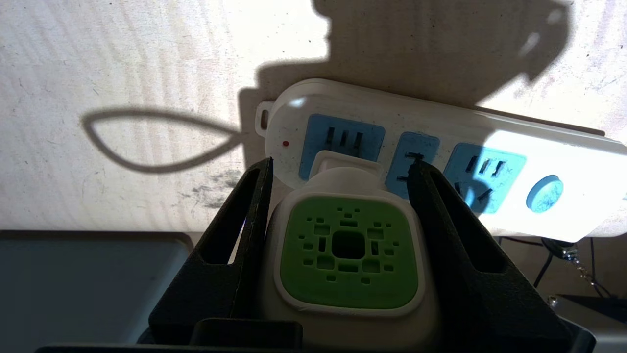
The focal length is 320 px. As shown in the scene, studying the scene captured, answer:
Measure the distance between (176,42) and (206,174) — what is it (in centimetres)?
7.6

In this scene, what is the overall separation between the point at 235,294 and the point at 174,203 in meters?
0.16

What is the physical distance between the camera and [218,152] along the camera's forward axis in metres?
0.19

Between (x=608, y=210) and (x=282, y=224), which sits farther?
(x=608, y=210)

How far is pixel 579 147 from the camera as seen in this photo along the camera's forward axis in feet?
0.48

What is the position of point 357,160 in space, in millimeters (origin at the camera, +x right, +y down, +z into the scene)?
(19, -9, 139)

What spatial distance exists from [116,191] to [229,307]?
184 mm

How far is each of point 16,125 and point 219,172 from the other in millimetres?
120

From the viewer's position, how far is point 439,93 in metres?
0.16

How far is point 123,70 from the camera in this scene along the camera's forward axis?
0.17m

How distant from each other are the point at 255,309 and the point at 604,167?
0.17 meters

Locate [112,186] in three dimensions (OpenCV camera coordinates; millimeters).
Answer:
(-131, 4, 207)

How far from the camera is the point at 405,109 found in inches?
5.69

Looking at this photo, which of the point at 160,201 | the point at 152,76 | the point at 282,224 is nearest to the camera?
the point at 282,224

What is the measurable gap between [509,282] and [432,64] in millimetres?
117

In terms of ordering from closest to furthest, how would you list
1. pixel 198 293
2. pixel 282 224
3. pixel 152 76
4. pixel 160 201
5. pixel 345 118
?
pixel 198 293 < pixel 282 224 < pixel 345 118 < pixel 152 76 < pixel 160 201

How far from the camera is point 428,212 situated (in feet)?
0.32

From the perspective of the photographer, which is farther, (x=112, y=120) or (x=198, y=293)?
(x=112, y=120)

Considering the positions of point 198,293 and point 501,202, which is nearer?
point 198,293

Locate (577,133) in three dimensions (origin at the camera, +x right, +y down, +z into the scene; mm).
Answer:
(131, -23, 157)

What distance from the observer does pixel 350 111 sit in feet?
0.46

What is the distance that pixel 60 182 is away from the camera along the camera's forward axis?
207mm

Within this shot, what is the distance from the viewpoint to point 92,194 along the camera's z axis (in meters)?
0.21
